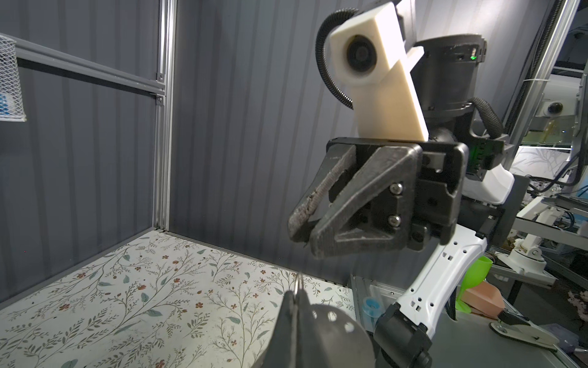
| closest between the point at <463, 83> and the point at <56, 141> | point at <463, 83> |
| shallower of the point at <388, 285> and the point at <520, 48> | point at <520, 48> |
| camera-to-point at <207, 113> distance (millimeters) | 686 |
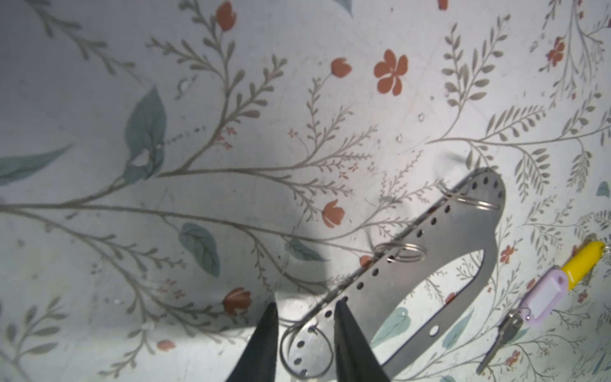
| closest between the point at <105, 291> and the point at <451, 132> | point at <105, 291> |
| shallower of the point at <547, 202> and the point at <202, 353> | point at <202, 353> |
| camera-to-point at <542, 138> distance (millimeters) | 129 |
